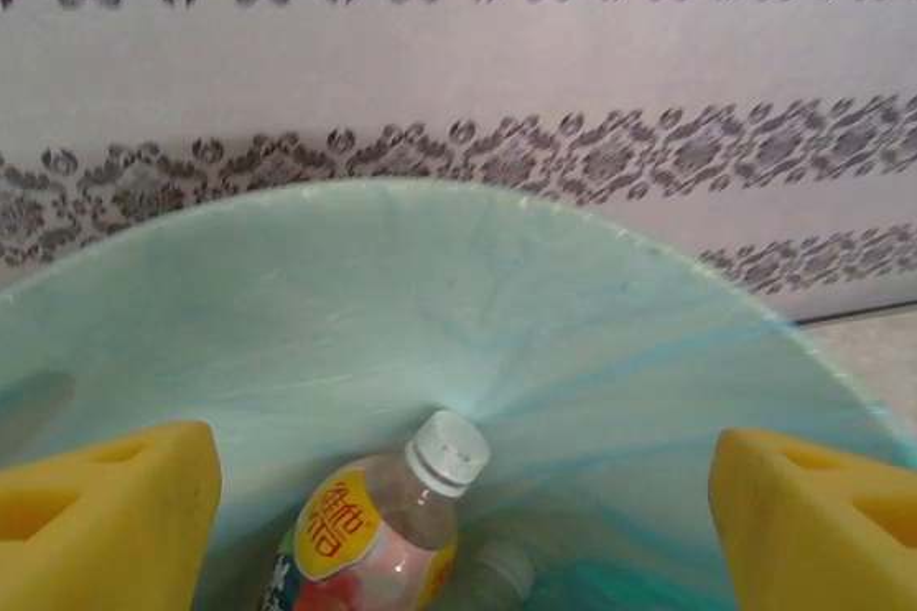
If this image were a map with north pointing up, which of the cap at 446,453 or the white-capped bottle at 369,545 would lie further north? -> The cap
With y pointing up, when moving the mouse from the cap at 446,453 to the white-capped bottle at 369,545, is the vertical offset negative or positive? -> Negative
